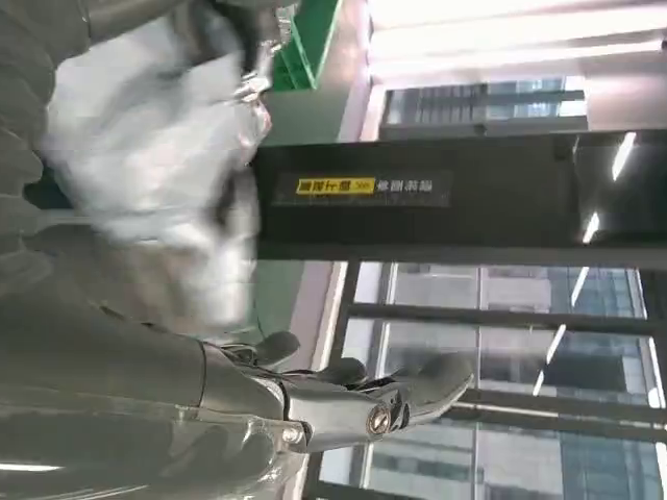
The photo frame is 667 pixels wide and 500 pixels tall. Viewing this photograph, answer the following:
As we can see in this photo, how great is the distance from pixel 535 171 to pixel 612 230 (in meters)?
0.088

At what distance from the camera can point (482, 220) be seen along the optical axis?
1.334 ft

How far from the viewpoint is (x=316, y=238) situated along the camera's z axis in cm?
44.9

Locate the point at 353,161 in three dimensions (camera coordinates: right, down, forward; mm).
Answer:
(22, -95, 486)

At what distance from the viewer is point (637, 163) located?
1.283 ft

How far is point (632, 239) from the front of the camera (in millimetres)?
358

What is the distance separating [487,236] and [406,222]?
0.248ft

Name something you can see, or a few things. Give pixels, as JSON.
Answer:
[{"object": "blurred parcel", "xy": [157, 176]}]

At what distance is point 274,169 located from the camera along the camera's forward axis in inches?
20.29

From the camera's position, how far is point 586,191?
39.1 cm

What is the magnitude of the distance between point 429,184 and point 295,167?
155 millimetres

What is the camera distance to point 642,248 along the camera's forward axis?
353mm

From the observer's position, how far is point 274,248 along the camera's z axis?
1.527 feet

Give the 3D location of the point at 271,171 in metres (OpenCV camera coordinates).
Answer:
(-0.070, -0.089, 0.516)
